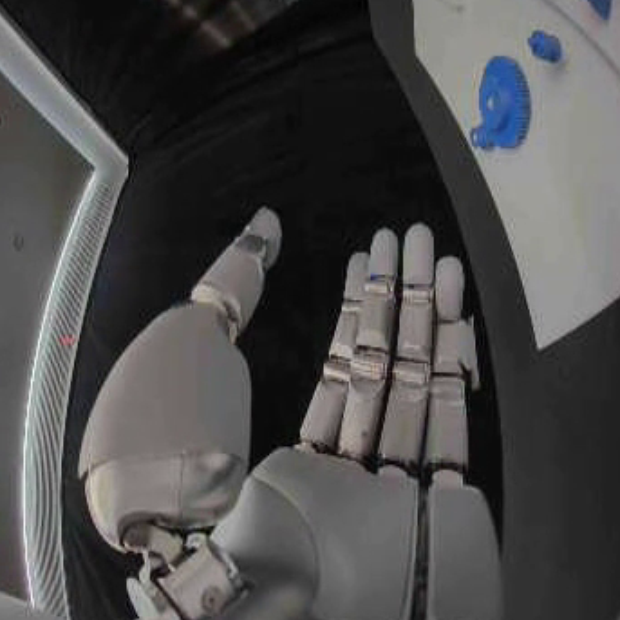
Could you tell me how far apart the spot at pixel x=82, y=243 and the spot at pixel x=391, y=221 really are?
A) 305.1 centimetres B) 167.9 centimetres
B
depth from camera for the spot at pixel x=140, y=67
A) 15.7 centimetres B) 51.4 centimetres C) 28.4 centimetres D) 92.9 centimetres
D
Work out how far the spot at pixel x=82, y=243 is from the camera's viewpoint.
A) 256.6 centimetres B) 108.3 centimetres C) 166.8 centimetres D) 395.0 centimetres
B
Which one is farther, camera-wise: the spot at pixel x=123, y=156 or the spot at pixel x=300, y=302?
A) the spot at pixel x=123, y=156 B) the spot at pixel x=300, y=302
A
